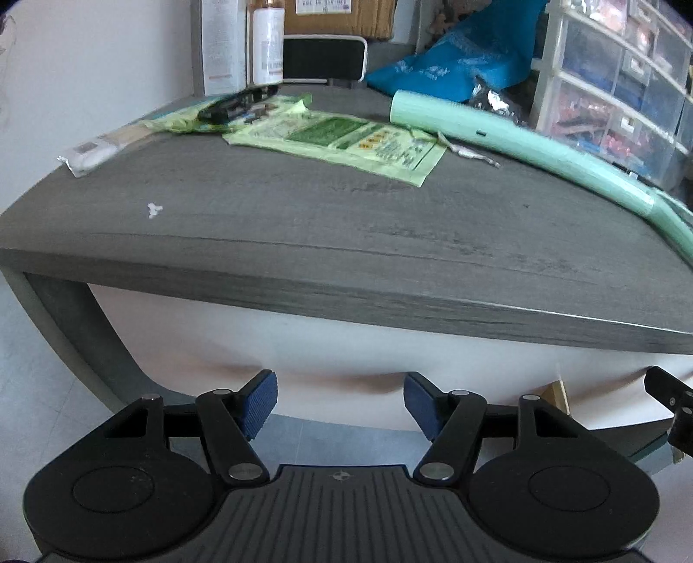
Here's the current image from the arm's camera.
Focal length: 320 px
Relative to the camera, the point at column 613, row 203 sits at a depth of 19 centimetres.
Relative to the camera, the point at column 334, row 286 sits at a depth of 10 centimetres.
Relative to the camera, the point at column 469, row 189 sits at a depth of 16 centimetres.
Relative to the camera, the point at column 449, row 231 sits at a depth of 13 centimetres.
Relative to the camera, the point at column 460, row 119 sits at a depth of 20 centimetres.
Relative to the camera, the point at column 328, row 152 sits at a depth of 17 centimetres.
